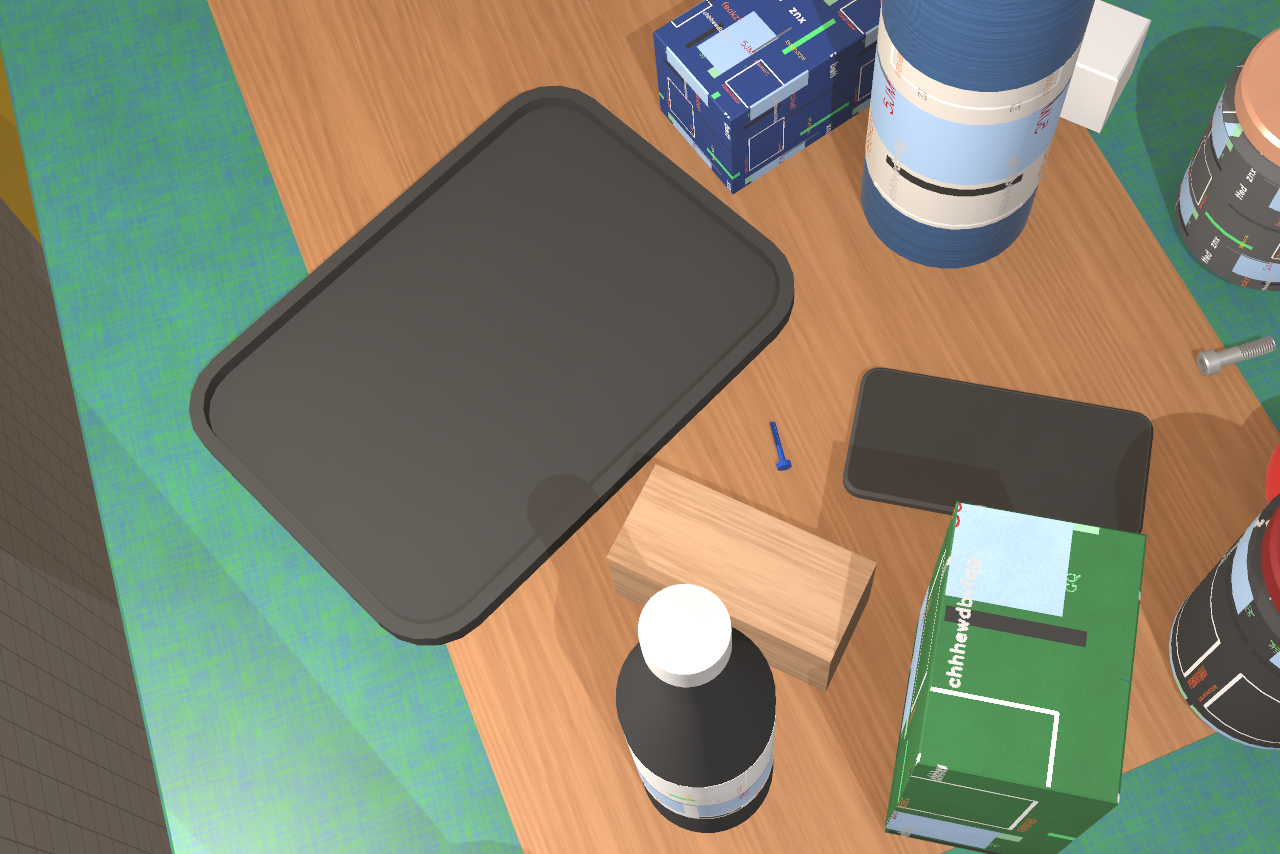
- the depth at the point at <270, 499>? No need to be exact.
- Approximately 77 centimeters
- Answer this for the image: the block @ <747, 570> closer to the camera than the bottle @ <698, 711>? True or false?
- False
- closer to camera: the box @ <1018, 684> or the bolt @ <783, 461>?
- The box
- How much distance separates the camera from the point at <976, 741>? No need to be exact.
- Approximately 55 centimeters
